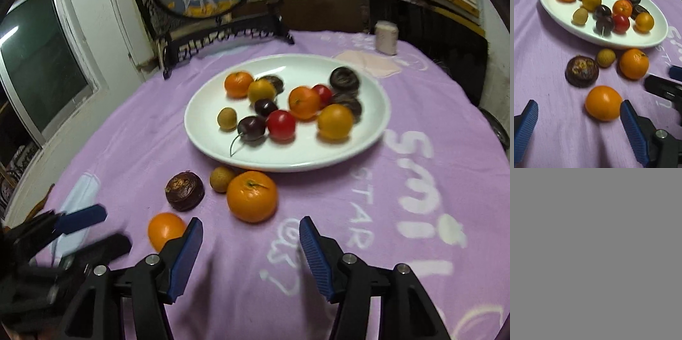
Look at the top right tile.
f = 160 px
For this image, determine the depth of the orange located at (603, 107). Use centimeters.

15.4 cm

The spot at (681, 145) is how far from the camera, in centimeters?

7.7 cm

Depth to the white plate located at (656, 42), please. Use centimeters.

23.0 cm

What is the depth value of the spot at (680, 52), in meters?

0.296 m

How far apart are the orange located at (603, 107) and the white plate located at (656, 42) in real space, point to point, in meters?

0.142 m

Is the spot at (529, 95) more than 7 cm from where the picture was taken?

Yes

